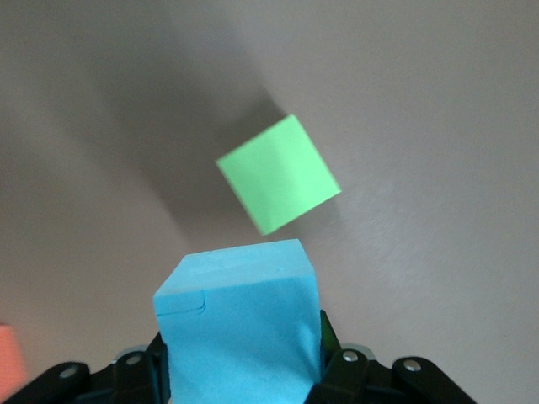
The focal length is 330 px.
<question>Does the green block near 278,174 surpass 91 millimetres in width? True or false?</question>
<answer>False.</answer>
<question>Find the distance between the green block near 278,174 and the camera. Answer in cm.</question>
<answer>21.2 centimetres.</answer>
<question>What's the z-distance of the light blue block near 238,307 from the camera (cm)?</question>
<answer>11.5 centimetres.</answer>
